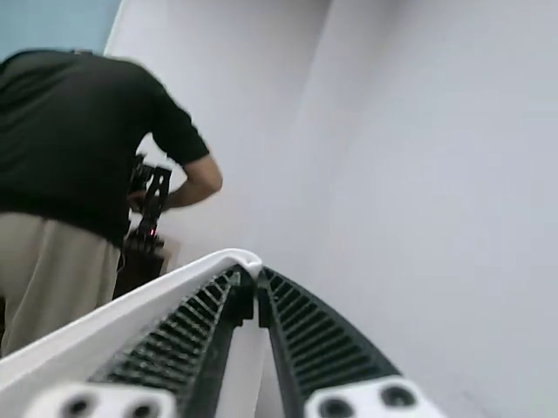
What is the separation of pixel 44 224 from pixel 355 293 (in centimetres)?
77.5

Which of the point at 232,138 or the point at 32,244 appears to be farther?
the point at 232,138

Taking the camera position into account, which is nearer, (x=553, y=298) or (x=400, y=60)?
(x=553, y=298)

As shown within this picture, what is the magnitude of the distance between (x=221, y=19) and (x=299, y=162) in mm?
769

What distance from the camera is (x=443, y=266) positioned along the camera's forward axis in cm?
79.7

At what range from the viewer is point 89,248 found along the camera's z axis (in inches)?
31.26

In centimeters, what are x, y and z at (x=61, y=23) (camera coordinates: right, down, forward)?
(-95.8, -81.3, 178.9)

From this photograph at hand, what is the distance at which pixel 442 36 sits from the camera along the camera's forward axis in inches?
39.66

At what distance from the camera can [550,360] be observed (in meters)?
0.547

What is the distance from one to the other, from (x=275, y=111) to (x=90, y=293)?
1189 mm

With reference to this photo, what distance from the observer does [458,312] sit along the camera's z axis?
0.727 meters

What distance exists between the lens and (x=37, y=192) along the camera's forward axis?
75.8 cm

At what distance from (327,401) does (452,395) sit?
2.438ft

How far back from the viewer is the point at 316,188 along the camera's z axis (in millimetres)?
1500

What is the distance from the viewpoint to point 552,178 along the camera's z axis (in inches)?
24.21

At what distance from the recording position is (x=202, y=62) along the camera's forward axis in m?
1.741

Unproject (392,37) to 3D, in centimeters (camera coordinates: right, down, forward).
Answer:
(38.0, -53.2, 127.3)

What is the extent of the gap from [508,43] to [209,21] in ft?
4.321

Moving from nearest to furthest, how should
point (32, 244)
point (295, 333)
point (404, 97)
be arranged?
point (295, 333) → point (32, 244) → point (404, 97)

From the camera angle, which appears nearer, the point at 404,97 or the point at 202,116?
the point at 404,97

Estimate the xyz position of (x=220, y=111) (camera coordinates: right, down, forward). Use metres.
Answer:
(-0.236, -0.408, 1.737)

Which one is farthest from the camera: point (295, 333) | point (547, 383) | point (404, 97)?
point (404, 97)

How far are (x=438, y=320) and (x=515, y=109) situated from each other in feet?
1.375
